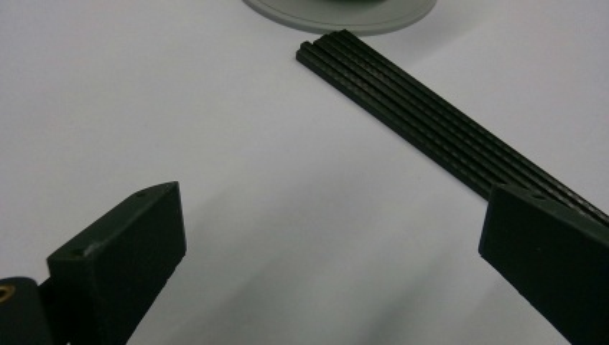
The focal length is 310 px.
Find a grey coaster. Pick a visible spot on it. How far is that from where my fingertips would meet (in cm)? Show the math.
Where the fingertips would meet: pixel (332, 190), depth ≈ 11.2 cm
Grey coaster: pixel (368, 17), depth ≈ 20.4 cm
Forward = object depth - fingertip depth = 20.4 - 11.2 = 9.2 cm
Right of the fingertips ≈ 3.2 cm
Down from the fingertips ≈ -10.8 cm
Distance = sqrt(forward^2 + right^2 + down^2) = sqrt(9.2^2 + 3.2^2 + (-10.8)^2) = 14.5 cm
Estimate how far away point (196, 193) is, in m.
0.14
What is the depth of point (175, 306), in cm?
11.3
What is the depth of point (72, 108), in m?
0.16
